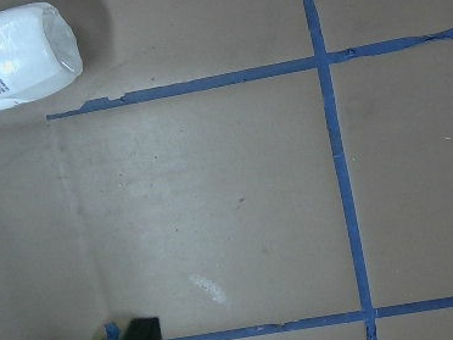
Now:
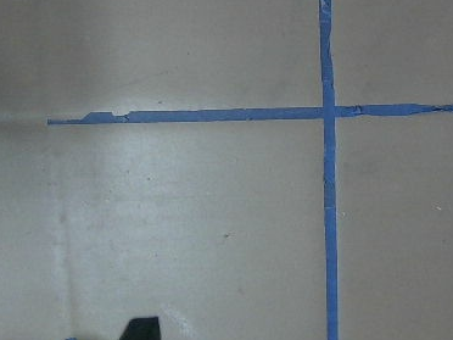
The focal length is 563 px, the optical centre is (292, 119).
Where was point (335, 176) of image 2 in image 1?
[338, 123]
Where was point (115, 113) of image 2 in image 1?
[110, 98]
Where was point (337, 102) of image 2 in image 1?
[328, 49]
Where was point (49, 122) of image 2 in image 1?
[48, 117]
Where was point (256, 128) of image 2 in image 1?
[252, 89]
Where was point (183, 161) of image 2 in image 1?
[186, 134]
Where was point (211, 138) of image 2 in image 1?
[209, 106]
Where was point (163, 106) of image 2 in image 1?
[157, 82]
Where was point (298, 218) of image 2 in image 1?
[309, 171]
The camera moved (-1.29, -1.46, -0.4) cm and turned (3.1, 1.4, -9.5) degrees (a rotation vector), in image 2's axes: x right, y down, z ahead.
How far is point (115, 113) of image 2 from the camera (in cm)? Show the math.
Same point in image 1: (110, 98)
Lens distortion: small
Without the rotation = (110, 98) rotated by (-3.1, -1.4, 9.5) degrees = (99, 97)
Disparity in x = 99 − 115 = -16 px
Pixels from centre = 99 − 292 = -193 px
Depth = (focal length × move right − pixels from centre × move ahead) / disparity = (563 × (-1.29) − (-193) × (-0.4)) / (-16) = (-726.27 − 77.2) / (-16) = -803.47 / (-16) = 50.2 cm
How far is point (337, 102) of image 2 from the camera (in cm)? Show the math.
Same point in image 1: (328, 49)
Lens distortion: small
Without the rotation = (328, 49) rotated by (-3.1, -1.4, 9.5) degrees = (323, 85)
Disparity in y = 85 − 102 = -17 px
Pixels from centre = 85 − 119 = -34 px
Depth = (focal length × move down − pixels from centre × move ahead) / disparity = (563 × (-1.46) − (-34) × (-0.4)) / (-17) = (-821.98 − 13.6) / (-17) = -835.58 / (-17) = 49.2 cm
